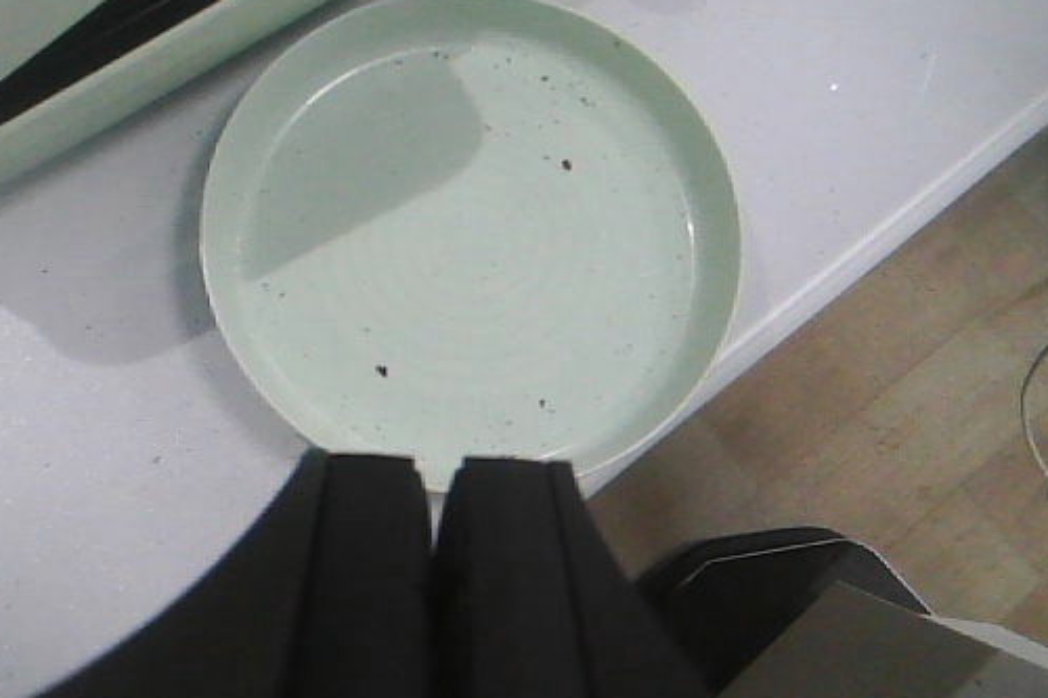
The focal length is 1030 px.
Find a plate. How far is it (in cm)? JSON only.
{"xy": [472, 227], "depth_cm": 36.5}
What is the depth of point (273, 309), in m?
0.350
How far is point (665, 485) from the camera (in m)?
1.148
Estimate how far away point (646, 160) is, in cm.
37.7
